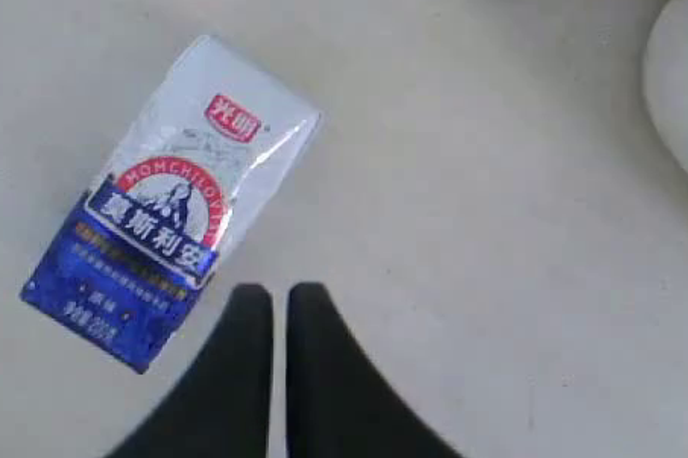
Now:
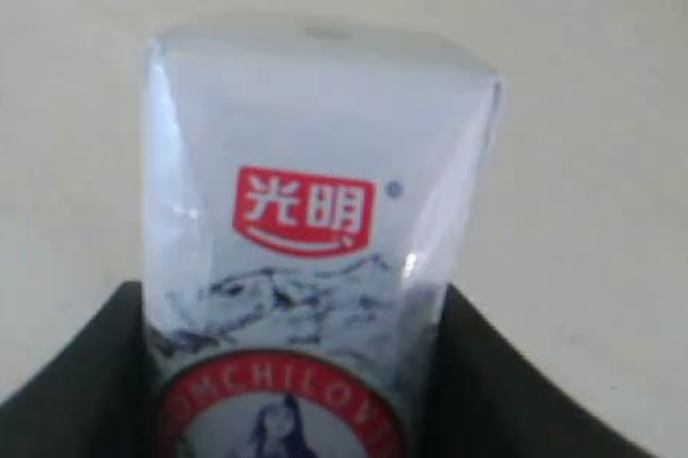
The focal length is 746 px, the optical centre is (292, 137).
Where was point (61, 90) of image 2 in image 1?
[41, 63]
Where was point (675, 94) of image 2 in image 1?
[453, 108]
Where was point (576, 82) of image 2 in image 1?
[391, 93]
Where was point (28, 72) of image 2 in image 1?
[18, 47]
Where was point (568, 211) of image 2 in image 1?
[382, 181]
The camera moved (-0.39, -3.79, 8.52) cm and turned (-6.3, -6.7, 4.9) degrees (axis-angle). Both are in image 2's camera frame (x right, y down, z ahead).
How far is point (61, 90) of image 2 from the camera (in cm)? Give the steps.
Match in image 1: (41, 63)
Lens distortion: small
Without the rotation = (41, 63) rotated by (6.3, 6.7, -4.9) degrees = (123, 1)
Parallax in y = 1 - 90 = -89 px
Pixels from centre = 1 - 137 = -136 px
Depth = (focal length * move down - pixels from centre * move ahead) / parallax = (746 * (-3.79) - (-136) * 8.52) / (-89) = (-2827.34 - (-1158.72)) / (-89) = -1668.62 / (-89) = 18.7 cm
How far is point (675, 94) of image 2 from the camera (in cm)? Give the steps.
Match in image 1: (453, 108)
Lens distortion: small
Without the rotation = (453, 108) rotated by (6.3, 6.7, -4.9) degrees = (543, 5)
Parallax in x = 543 - 675 = -132 px
Pixels from centre = 543 - 292 = 251 px
Depth = (focal length * move right - pixels from centre * move ahead) / parallax = (746 * (-0.39) - 251 * 8.52) / (-132) = (-290.94 - 2138.52) / (-132) = -2429.46 / (-132) = 18.4 cm
